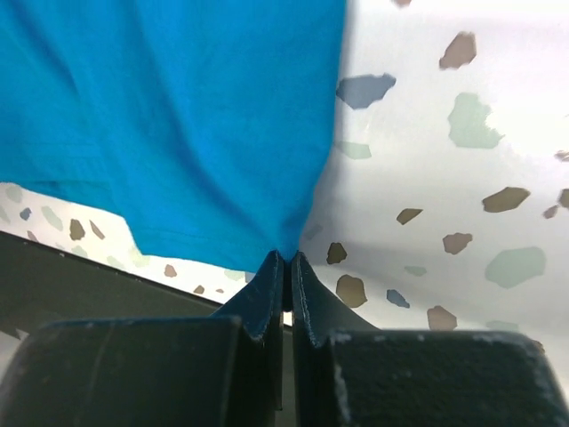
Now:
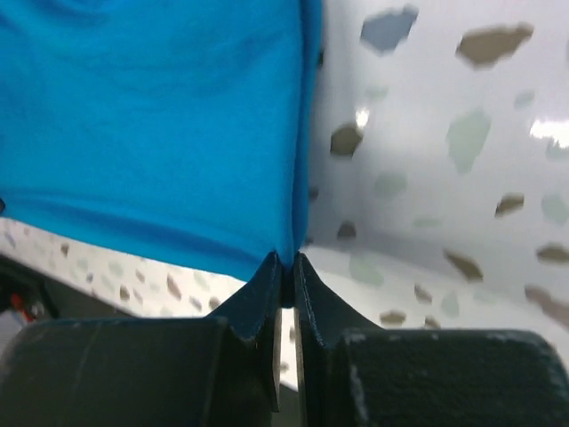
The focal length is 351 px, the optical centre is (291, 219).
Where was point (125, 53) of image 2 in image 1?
out of view
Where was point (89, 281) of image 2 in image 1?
[24, 219]
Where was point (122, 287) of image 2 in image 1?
[73, 220]
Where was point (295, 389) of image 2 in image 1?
hidden
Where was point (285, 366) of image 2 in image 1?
hidden
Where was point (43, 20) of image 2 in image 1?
out of view
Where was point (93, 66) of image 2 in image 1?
out of view
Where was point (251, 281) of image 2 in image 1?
on the gripper
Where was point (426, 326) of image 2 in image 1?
on the gripper
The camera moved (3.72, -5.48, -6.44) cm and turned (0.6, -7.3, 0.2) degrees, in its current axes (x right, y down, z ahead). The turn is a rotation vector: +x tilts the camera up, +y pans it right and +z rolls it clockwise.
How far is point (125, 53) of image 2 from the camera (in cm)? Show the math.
In image 1: out of view, so can't triangulate
Depth ≈ 15.5 cm
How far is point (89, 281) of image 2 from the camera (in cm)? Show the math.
In image 1: (24, 219)
Lens distortion: small
With the camera's turn undone = (24, 219) rotated by (-0.6, 7.3, -0.2) degrees = (89, 223)
Disparity in y = 223 - 281 = -58 px
Pixels from centre = 223 - 219 = 4 px
Depth = (focal length × move down - pixels from centre × move ahead) / disparity = (351 × (-5.48) - 4 × (-6.44)) / (-58) = (-1923.48 - (-25.76)) / (-58) = -1897.72 / (-58) = 32.7 cm
